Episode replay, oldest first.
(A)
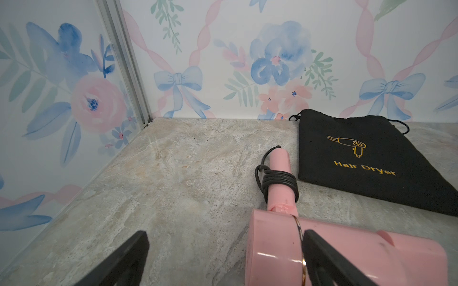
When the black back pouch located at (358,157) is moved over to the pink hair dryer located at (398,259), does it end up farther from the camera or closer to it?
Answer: Closer
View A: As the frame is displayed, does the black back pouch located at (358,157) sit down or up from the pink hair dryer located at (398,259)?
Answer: Up
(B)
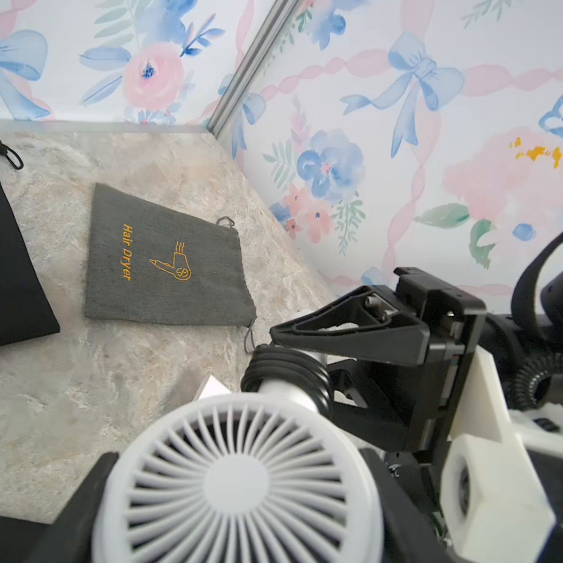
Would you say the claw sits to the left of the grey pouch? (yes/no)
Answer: No
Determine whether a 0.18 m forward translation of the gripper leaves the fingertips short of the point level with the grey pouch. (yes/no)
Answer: Yes
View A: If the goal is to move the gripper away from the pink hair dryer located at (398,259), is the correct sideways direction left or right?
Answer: Left
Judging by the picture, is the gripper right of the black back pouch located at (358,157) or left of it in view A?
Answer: Left
